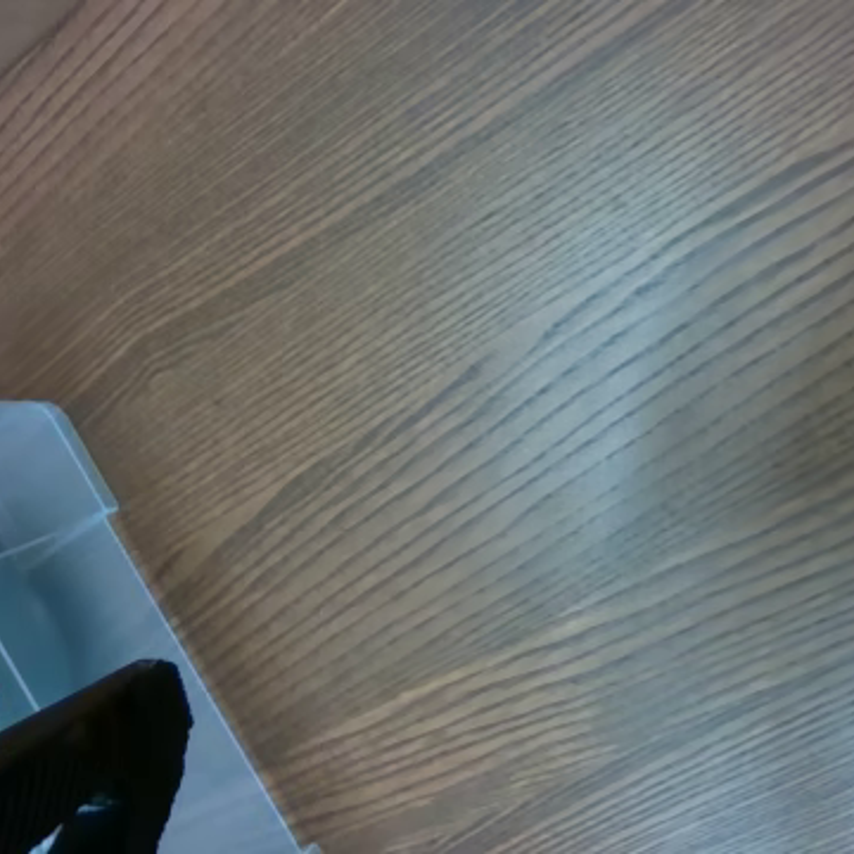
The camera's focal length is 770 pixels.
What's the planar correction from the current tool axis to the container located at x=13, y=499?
Move 0.286 metres to the left and 0.136 metres down.

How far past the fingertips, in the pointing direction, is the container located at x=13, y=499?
0.282 metres ahead.

